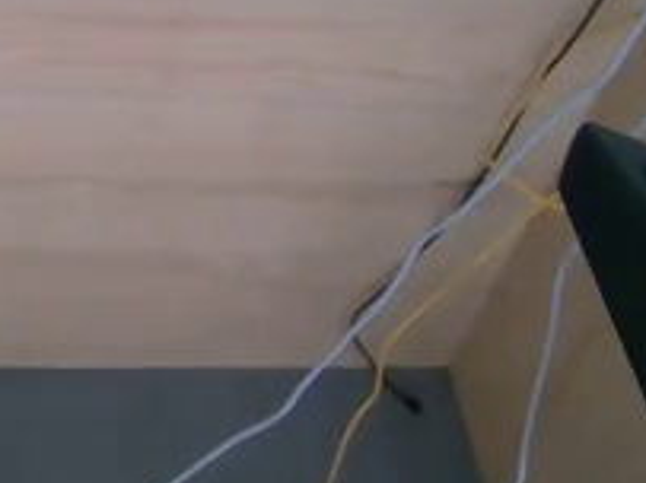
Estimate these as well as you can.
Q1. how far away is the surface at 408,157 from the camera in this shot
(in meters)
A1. 1.11 meters

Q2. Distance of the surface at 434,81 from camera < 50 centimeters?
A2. No

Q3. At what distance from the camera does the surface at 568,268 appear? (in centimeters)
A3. 116 centimeters

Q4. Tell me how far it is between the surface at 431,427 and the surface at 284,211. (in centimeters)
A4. 37 centimeters

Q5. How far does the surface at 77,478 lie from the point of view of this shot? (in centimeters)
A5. 120 centimeters

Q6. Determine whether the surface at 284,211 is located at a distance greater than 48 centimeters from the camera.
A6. Yes

